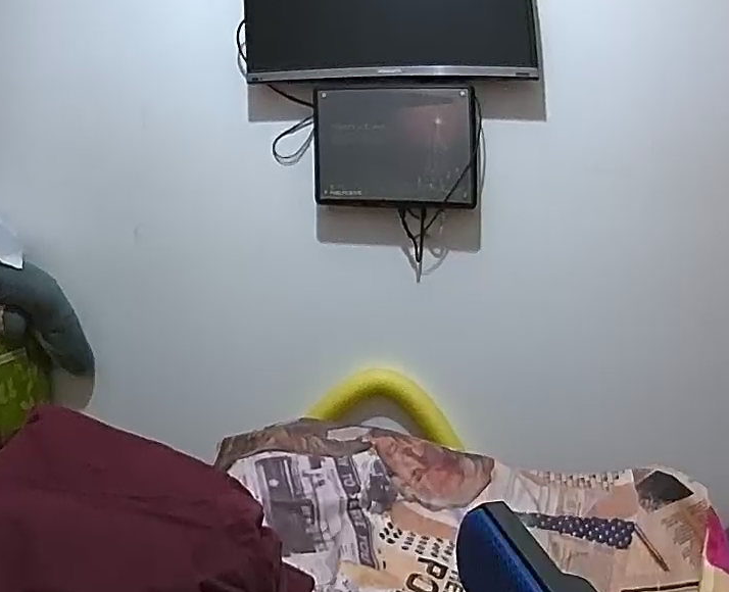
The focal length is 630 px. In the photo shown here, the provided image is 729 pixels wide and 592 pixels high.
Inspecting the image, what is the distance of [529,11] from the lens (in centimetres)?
136.3

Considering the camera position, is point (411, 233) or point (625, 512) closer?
point (625, 512)

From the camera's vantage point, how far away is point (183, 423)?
1.721m

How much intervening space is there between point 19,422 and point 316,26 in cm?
135.2

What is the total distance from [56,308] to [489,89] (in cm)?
127.2

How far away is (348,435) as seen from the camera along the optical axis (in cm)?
90.9

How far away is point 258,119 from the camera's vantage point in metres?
1.567

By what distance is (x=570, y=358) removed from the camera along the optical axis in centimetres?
152.6

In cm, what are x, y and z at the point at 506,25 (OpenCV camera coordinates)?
(36.8, -62.7, 137.5)

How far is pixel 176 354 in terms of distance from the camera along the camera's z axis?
1.693m

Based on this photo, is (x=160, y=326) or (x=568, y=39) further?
(x=160, y=326)

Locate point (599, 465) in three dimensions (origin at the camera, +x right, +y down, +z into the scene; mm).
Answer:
(643, 423, 1548)

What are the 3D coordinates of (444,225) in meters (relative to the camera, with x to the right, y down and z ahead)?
(0.200, -0.171, 1.532)

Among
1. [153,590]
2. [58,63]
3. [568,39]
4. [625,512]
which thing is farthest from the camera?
[58,63]

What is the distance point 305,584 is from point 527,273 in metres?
1.168

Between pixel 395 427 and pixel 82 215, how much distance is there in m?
1.062

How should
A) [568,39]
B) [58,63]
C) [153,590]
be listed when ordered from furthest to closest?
1. [58,63]
2. [568,39]
3. [153,590]

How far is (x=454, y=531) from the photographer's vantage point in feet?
2.580

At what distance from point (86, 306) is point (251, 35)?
3.004 feet

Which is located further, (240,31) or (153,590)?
(240,31)

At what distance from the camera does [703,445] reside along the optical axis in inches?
58.63

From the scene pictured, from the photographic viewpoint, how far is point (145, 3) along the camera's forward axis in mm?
1565

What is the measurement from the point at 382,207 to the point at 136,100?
0.741 m
